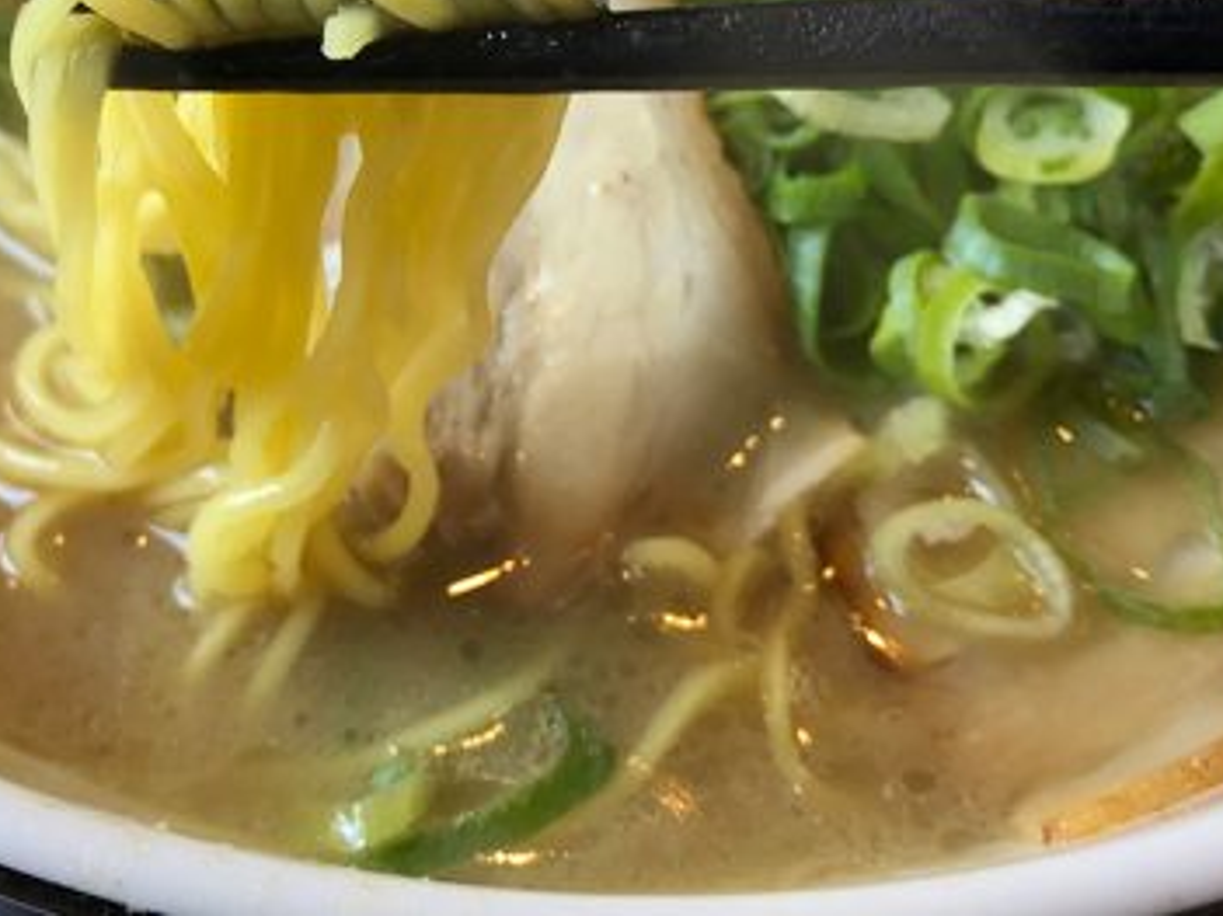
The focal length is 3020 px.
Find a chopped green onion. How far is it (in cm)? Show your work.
Position in the image: (513, 806)
Edges: (371, 868), (604, 740)
Size in pixels = sqrt((604 - 371)**2 + (868 - 740)**2) = 266 px
True size ~ 2.3 cm
Distance from the camera = focal length * true size / size in pixels = 3020 * 2.3 / 266 = 26.1 cm
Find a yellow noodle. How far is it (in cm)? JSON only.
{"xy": [259, 224], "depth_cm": 25.7}
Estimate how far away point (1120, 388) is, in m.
0.28
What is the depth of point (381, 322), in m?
0.26
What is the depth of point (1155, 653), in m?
0.27
